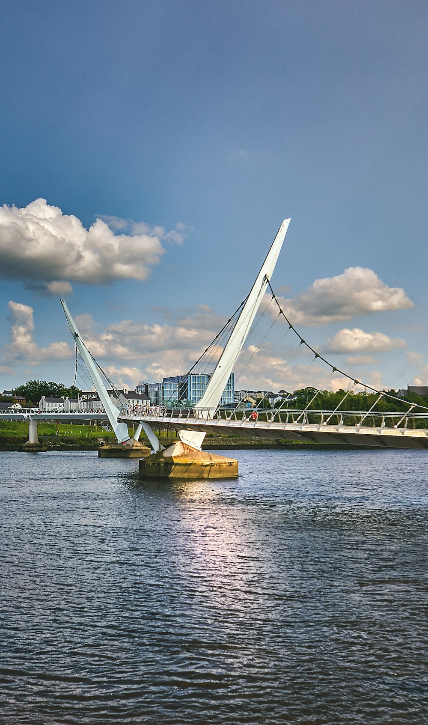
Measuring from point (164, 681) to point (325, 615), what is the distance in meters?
5.35

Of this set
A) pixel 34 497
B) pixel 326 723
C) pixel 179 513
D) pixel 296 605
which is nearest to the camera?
pixel 326 723

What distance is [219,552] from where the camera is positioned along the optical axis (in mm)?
23500

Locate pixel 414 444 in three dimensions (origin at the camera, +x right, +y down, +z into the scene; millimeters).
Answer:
(10450, 4292, 33125)

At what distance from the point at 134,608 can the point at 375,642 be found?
6136mm

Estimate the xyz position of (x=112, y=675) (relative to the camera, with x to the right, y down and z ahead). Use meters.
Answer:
(-1.91, 5.88, 11.95)

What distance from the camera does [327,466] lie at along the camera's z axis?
75.5 meters

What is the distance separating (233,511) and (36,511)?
10601 millimetres

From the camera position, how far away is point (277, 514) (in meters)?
33.3

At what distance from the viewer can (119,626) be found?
14805 mm

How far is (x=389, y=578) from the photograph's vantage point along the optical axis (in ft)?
62.6

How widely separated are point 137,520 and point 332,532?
383 inches

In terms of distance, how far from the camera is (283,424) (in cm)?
3775

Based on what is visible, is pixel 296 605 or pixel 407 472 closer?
pixel 296 605

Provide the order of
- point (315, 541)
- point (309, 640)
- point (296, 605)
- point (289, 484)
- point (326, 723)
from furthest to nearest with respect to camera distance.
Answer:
point (289, 484) > point (315, 541) > point (296, 605) > point (309, 640) > point (326, 723)

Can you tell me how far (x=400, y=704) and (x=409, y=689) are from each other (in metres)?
0.66

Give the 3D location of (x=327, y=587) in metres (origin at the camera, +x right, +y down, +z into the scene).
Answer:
(3.24, 6.42, 18.08)

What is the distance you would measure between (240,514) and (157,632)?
18.8 meters

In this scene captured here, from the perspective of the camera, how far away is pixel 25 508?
3494cm

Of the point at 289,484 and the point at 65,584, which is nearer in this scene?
the point at 65,584

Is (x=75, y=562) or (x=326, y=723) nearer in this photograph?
(x=326, y=723)

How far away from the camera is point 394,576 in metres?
19.4

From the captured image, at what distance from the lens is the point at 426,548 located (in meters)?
23.9
